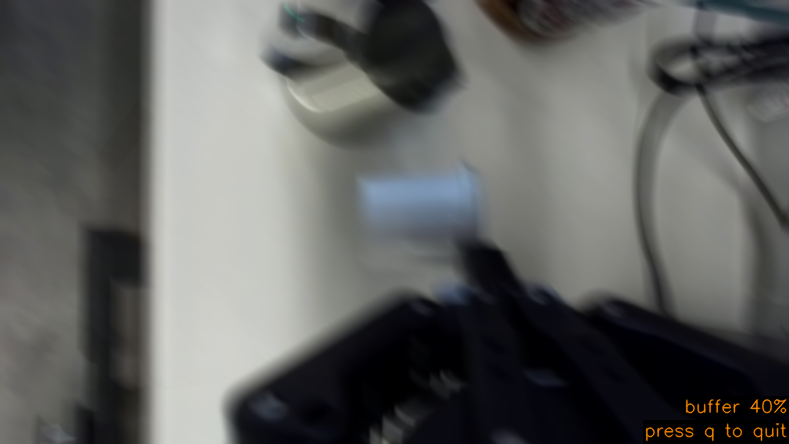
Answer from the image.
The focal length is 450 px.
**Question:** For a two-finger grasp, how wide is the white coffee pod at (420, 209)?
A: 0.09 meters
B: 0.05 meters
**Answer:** B: 0.05 meters

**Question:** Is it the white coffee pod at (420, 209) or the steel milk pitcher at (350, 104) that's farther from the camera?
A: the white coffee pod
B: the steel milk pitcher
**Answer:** B: the steel milk pitcher

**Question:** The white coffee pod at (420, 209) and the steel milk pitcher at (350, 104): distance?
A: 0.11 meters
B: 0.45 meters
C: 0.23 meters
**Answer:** A: 0.11 meters

